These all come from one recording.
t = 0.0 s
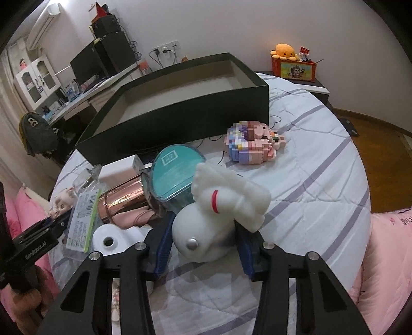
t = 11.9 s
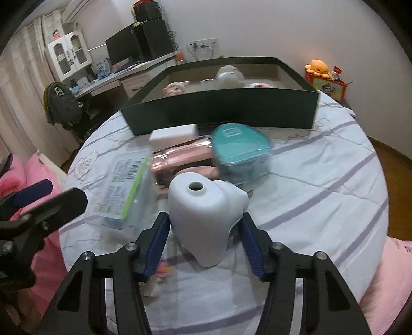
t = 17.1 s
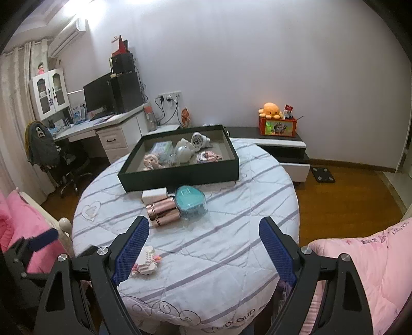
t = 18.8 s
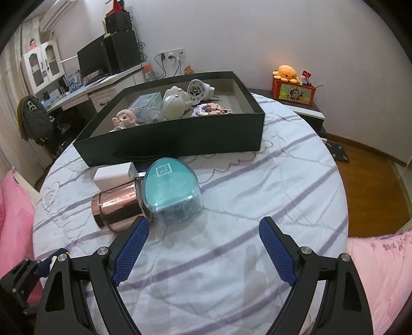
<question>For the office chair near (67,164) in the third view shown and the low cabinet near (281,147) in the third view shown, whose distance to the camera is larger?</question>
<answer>office chair</answer>
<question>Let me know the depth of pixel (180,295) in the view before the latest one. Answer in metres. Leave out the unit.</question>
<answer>0.170</answer>
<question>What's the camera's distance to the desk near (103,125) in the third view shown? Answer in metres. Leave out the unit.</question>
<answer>1.116</answer>
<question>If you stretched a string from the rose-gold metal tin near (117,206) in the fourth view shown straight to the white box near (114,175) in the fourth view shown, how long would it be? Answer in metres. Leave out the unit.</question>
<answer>0.045</answer>
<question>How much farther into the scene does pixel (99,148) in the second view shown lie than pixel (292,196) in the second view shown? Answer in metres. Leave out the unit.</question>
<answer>0.123</answer>
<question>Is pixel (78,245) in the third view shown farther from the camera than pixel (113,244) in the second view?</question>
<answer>Yes</answer>
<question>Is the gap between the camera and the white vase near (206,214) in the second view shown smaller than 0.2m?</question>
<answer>Yes</answer>
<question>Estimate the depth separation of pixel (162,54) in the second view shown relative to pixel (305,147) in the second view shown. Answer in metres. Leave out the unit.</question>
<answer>0.862</answer>
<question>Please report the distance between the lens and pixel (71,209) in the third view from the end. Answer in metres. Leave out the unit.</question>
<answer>0.072</answer>
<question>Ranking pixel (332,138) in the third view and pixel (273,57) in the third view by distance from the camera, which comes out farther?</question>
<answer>pixel (332,138) in the third view</answer>
